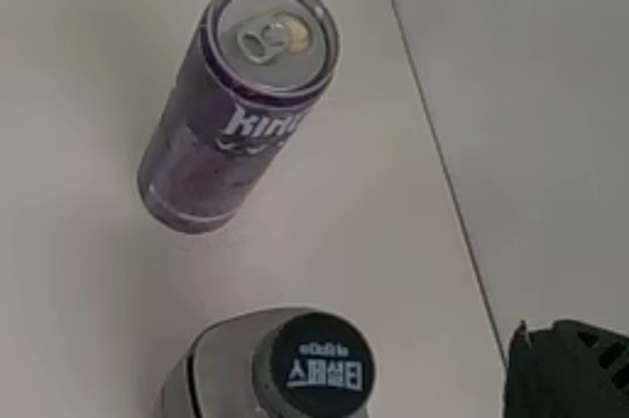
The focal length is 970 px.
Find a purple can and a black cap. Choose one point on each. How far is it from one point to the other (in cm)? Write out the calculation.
Purple can: pixel (258, 64), depth ≈ 37.2 cm
Black cap: pixel (324, 363), depth ≈ 32.7 cm
Offset across the image ≈ 11.4 cm
Depth offset = 37.2 - 32.7 = 4.5 cm
Distance = √(offset across the image² + depth offset²) = √(11.4² + 4.5²) = 12.3 cm
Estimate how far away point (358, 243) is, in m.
0.533
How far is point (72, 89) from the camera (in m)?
0.513
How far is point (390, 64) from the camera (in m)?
0.574
